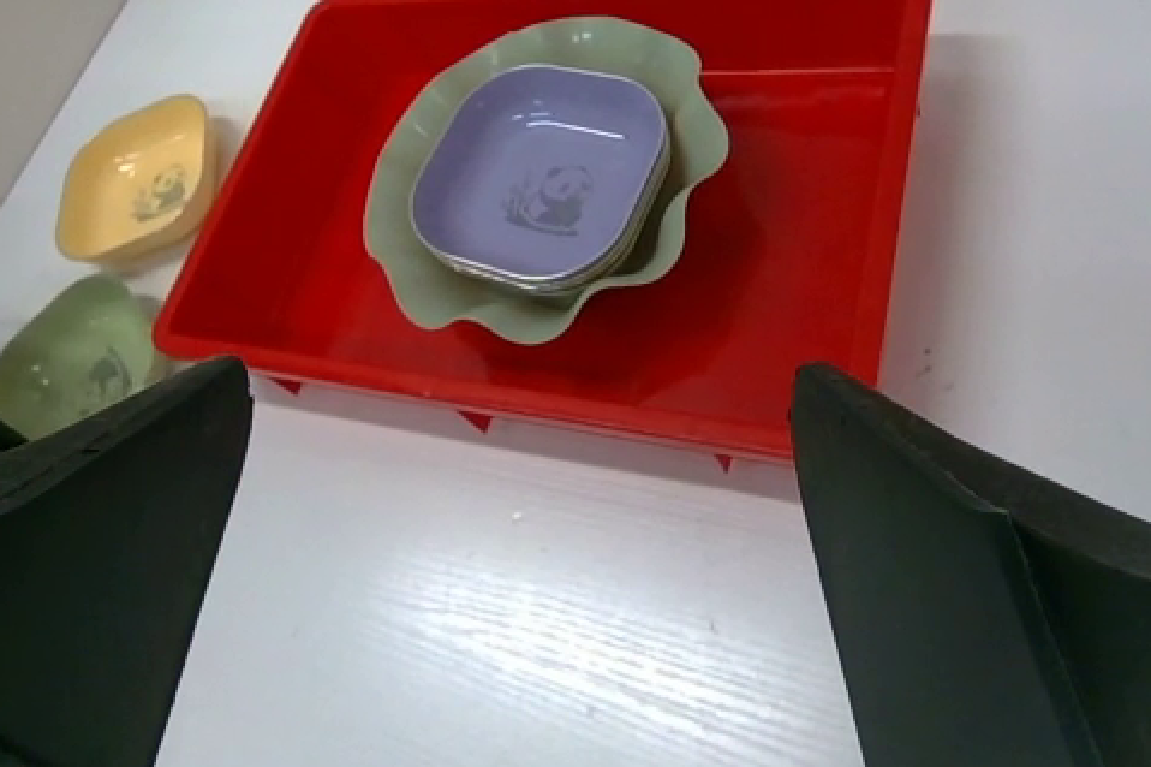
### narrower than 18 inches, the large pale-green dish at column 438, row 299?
yep

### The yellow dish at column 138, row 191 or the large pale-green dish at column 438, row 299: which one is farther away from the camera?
Measured from the camera, the farther of the yellow dish at column 138, row 191 and the large pale-green dish at column 438, row 299 is the yellow dish.

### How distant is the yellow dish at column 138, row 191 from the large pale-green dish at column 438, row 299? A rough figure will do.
Going straight from the large pale-green dish at column 438, row 299 to the yellow dish at column 138, row 191 covers 15 inches.

